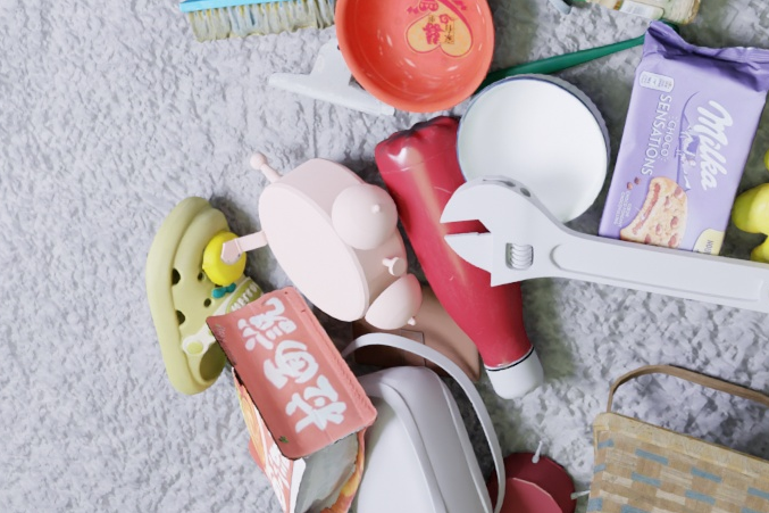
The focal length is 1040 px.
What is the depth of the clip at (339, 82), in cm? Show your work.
Opposite edges: (269, 77), (394, 113)
True size across the view ≈ 10.7 cm
Size in pixels = √((394 - 269)² + (113 - 77)²) = 130 px
Depth = focal length · true size / size in pixels = 1040 · 10.7 / 130 = 85.6 cm
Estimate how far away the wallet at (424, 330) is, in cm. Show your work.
Opposite edges: (352, 331), (477, 347)
True size across the view ≈ 11.0 cm
Size in pixels = √((477 - 352)² + (347 - 331)²) = 126 px
Depth = focal length · true size / size in pixels = 1040 · 11.0 / 126 = 90.8 cm
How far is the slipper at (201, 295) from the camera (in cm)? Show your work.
Opposite edges: (179, 202), (222, 370)
True size across the view ≈ 15.4 cm
Size in pixels = √((222 - 179)² + (370 - 202)²) = 173 px
Depth = focal length · true size / size in pixels = 1040 · 15.4 / 173 = 92.6 cm
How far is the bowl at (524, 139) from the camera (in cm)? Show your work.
Opposite edges: (457, 148), (609, 148)
True size across the view ≈ 11.7 cm
Size in pixels = 609 - 457 = 152 px
Depth = focal length · true size / size in pixels = 1040 · 11.7 / 152 = 80.1 cm
